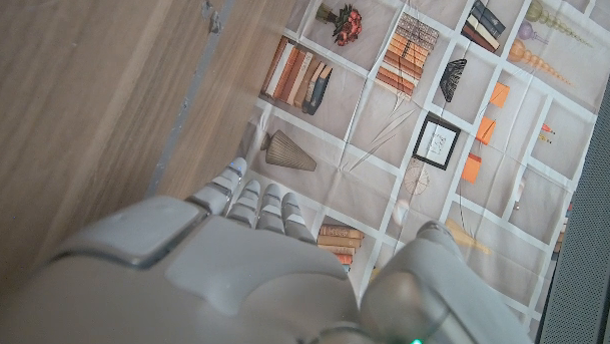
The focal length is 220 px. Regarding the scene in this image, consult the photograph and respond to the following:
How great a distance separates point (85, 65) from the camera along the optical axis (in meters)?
0.121

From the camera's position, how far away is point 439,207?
1.830 ft

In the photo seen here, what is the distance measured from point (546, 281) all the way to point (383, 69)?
0.663 meters

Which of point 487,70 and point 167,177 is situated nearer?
point 167,177

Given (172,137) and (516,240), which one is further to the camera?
(516,240)

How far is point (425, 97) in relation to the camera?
22.29 inches

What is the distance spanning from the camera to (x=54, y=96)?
111 mm

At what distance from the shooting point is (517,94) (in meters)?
0.591

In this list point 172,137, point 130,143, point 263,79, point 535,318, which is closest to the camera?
point 130,143

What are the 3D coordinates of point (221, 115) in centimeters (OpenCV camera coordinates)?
(-12.5, -7.7, 33.6)

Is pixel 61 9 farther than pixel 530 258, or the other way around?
pixel 530 258

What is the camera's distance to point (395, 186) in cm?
54.8

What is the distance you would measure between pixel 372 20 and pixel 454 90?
26.4 cm

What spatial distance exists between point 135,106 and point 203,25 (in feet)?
0.331

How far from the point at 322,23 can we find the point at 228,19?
14.21 inches

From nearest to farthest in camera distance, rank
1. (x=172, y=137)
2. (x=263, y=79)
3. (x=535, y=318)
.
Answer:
(x=172, y=137)
(x=263, y=79)
(x=535, y=318)

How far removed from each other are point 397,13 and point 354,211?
46.8 cm

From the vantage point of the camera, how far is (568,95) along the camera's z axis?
60.5 centimetres

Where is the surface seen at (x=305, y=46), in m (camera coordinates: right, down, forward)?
(0.000, -0.276, 0.541)

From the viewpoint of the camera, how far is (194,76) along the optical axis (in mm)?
229

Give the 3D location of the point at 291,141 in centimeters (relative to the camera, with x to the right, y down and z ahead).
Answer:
(-3.1, -6.5, 52.7)

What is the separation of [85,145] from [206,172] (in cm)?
22.1

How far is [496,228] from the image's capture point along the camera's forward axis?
0.571 m
